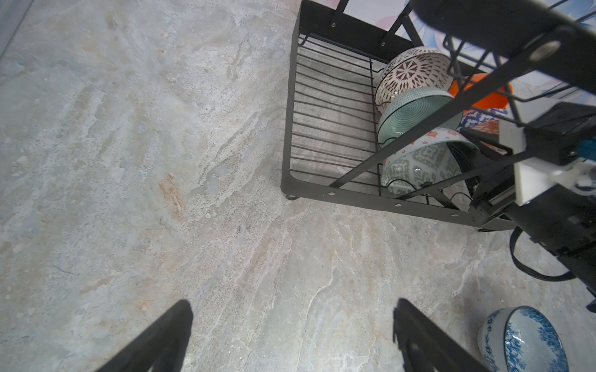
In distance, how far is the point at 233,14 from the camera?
1.173ft

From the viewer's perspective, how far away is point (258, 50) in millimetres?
351

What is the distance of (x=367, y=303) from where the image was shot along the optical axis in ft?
0.94

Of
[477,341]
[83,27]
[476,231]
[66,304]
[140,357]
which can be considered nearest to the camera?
[140,357]

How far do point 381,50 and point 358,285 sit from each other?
0.38 m

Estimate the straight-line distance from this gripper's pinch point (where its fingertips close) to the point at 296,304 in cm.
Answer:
18.5

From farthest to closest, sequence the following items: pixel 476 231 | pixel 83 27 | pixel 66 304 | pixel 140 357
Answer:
pixel 476 231 > pixel 83 27 > pixel 66 304 > pixel 140 357

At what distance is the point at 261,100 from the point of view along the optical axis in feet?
1.07

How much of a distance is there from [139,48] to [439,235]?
534 mm

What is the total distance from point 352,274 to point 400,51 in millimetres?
374

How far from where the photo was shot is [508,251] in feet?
1.28

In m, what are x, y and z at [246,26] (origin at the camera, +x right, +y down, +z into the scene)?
(-0.080, -0.263, 0.358)

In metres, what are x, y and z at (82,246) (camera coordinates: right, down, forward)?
(-0.218, 0.055, 0.216)

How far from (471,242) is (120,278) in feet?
1.71

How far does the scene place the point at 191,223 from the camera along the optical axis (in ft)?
0.82

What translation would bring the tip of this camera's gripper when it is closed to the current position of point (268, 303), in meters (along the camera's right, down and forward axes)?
(-0.028, 0.076, 0.157)

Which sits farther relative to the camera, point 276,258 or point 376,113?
point 376,113

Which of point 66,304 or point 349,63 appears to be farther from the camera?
point 349,63

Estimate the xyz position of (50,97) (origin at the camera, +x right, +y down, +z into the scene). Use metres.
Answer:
(-0.285, -0.103, 0.245)

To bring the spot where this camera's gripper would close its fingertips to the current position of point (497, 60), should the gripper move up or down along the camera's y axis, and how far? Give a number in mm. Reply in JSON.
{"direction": "up", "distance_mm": 107}

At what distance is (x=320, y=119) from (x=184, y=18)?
258 mm

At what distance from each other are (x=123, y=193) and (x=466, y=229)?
1.736 ft

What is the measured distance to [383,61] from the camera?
39.9cm

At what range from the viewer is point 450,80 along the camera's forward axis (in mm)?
323

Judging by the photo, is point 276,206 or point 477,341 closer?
point 276,206

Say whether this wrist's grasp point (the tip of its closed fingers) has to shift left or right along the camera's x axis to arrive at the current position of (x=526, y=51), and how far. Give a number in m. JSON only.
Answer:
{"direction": "right", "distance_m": 0.100}

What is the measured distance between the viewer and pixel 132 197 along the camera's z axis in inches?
9.50
